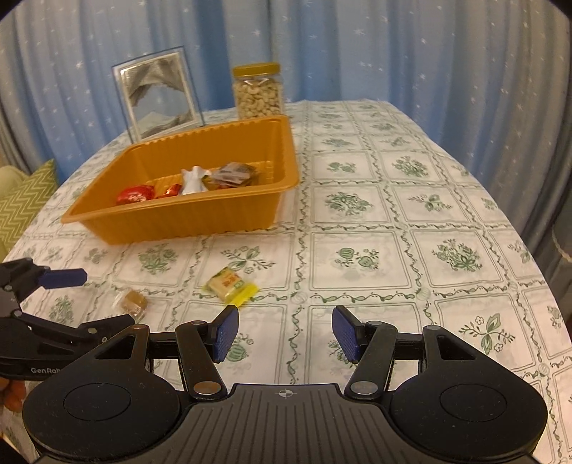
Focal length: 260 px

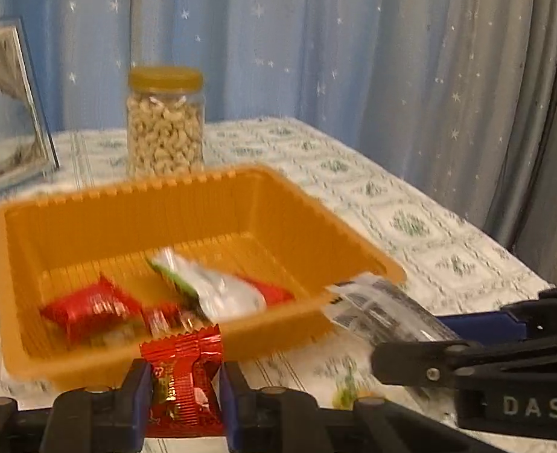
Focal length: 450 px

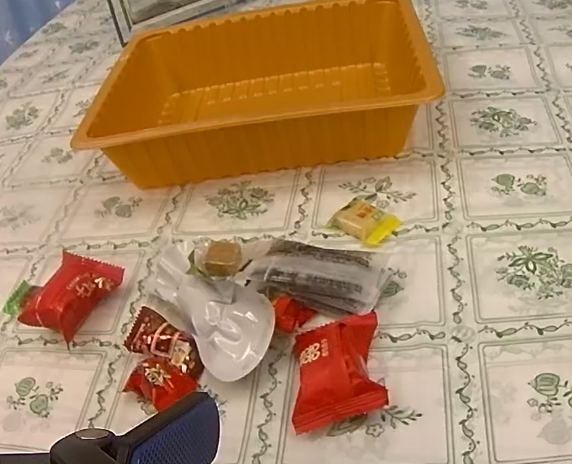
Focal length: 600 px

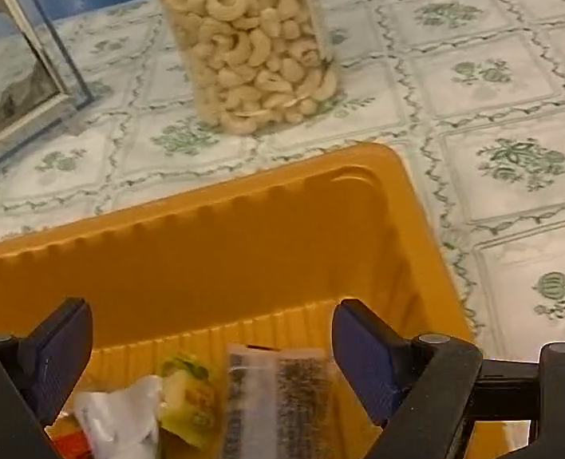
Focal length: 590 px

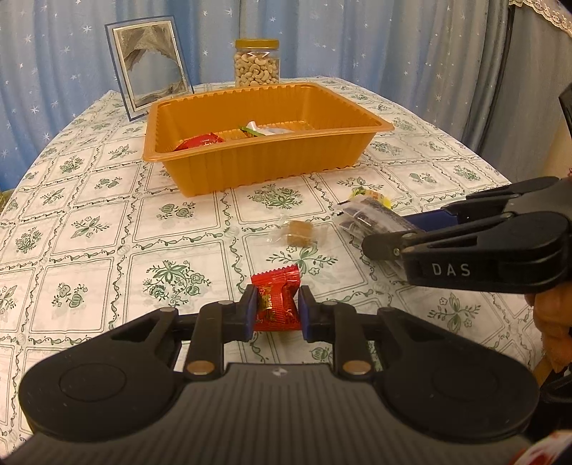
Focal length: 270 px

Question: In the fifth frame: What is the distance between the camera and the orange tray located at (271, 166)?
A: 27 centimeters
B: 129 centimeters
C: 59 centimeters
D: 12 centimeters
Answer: A

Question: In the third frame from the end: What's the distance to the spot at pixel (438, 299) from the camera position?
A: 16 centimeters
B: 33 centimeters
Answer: B

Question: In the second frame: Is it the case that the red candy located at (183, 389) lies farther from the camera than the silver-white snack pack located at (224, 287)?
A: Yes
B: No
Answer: B

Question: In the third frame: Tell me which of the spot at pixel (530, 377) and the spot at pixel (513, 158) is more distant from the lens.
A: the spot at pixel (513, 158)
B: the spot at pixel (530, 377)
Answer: A

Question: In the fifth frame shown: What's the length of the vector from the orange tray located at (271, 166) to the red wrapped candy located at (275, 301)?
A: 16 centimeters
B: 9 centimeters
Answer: A

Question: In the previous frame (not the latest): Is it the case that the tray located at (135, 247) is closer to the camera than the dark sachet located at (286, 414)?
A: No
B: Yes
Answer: A

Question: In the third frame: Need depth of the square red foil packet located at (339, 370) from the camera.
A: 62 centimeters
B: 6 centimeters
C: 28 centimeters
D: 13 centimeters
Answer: C

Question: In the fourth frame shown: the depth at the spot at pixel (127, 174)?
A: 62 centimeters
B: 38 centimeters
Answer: B

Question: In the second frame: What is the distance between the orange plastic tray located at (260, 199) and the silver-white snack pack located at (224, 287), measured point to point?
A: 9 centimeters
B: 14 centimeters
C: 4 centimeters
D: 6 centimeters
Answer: B

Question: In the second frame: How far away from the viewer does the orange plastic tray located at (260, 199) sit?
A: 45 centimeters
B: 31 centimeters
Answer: A

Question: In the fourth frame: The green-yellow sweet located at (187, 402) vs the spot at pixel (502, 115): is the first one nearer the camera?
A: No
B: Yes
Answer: B

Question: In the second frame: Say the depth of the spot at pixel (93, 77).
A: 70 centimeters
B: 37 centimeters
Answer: A

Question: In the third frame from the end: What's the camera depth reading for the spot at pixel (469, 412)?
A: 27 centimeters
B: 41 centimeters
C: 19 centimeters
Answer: A

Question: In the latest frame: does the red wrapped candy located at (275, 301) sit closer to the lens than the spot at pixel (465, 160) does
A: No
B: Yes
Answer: B

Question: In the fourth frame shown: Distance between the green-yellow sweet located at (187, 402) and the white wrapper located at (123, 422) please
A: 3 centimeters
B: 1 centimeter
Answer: A

